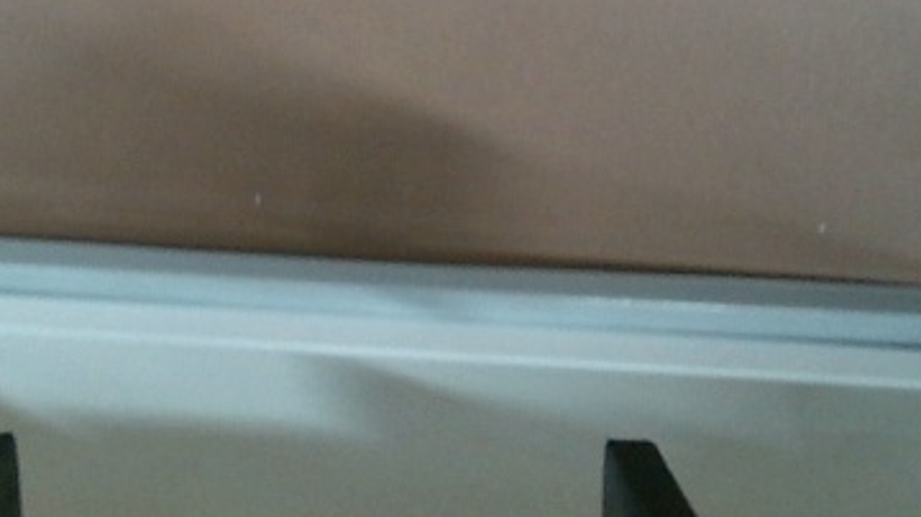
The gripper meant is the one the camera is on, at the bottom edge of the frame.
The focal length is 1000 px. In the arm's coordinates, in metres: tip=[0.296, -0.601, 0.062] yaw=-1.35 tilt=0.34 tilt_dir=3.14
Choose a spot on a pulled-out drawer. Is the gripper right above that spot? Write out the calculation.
Pulled-out drawer: pixel (392, 380)
Where the gripper would land: (311, 496)
Error right in the image ≈ 0.011 m
Error up in the image ≈ -0.011 m, ignoring height (the point only appears above the landing spot because of the viewpoint)
Image right, in the arm's axes = (cos(yaw), sin(yaw)) = (cos(-1.35), sin(-1.35)) = (0.219, -0.976)
Image up, in the arm's axes = (-sin(yaw), cos(yaw)) = (0.976, 0.219)
Move = error right * image right + error up * image up = 0.011 * (0.219, -0.976) + (-0.011) * (0.976, 0.219) = (-0.008, -0.013) m
Target = tip + move = (0.296, -0.601) + (-0.008, -0.013) = (0.288, -0.614) m
Distance to move = sqrt((-0.008)^2 + (-0.013)^2) = 0.015 m
Lined up (within 0.02 m)? 0.015 < 0.02, so yes
